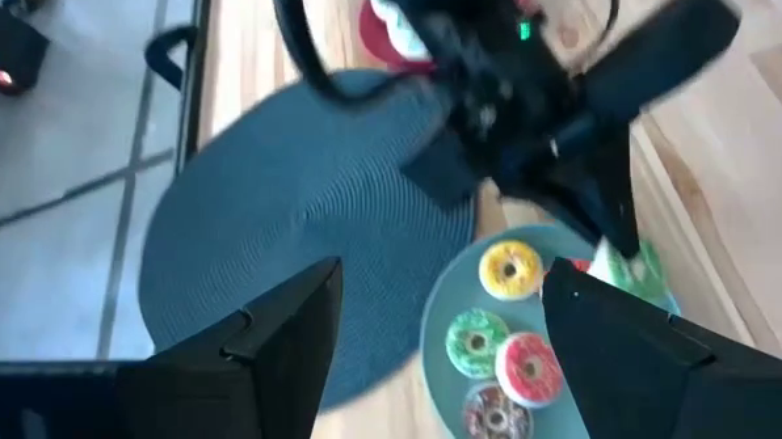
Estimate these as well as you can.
the grey-green plate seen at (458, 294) distance (gripper tips)	25.1 centimetres
